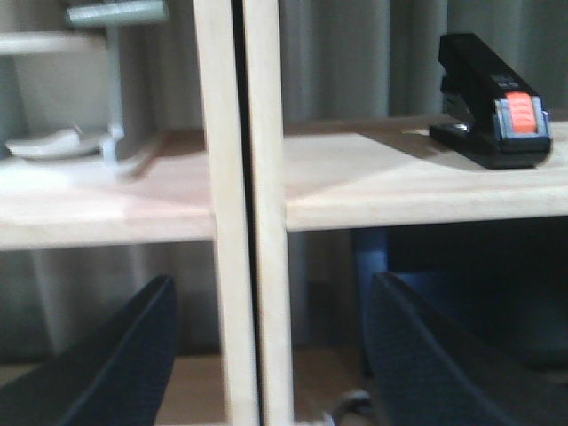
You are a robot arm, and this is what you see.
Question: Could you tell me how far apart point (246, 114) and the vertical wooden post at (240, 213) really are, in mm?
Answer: ~57 mm

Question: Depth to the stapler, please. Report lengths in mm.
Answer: ~314 mm

